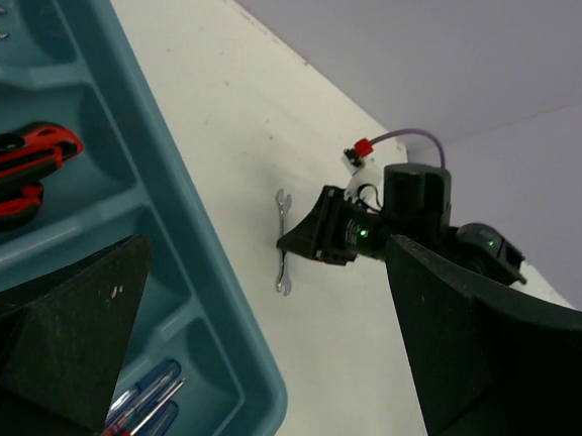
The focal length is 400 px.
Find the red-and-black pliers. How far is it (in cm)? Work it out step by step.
Pixel: (1, 169)
Edge pixels: (13, 132), (22, 224)
Size in pixels = sqrt((22 - 13)**2 + (224 - 132)**2) = 92 px
Actual size ~ 7.0 cm
Depth = focal length * actual size / size in pixels = 400 * 7.0 / 92 = 30.4 cm
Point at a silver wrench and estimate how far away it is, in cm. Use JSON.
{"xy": [284, 201], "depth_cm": 60.7}
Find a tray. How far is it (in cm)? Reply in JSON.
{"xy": [64, 68], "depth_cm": 32.8}
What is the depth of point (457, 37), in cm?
68.6
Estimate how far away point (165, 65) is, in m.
0.488
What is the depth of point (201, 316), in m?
0.381
